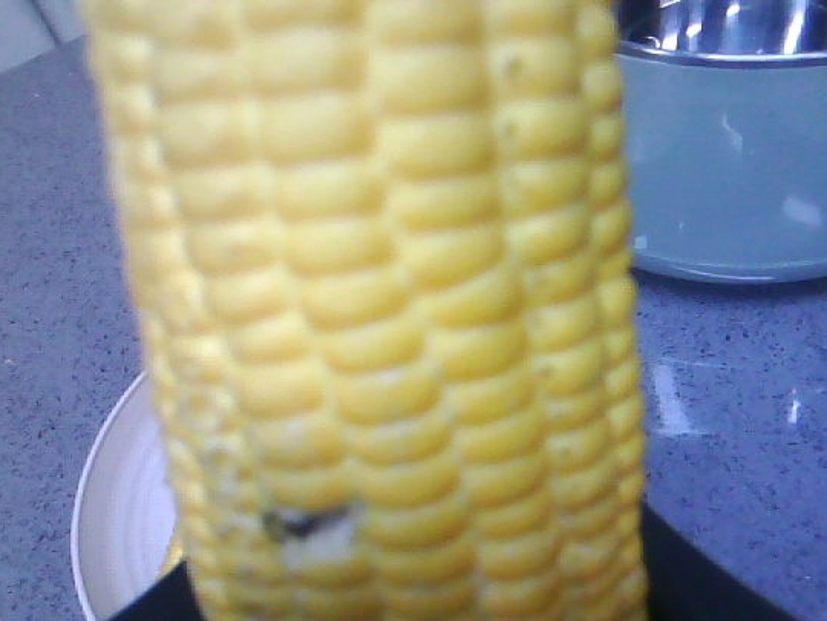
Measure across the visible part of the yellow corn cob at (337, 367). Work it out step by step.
Actual size ≈ 4.8 cm
Endpoints: (152, 380), (634, 348)
Size in pixels = √((634 − 152)² + (380 − 348)²) = 483 px
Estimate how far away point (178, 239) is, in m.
0.066
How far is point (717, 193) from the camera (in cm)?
29.8
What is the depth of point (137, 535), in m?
0.324
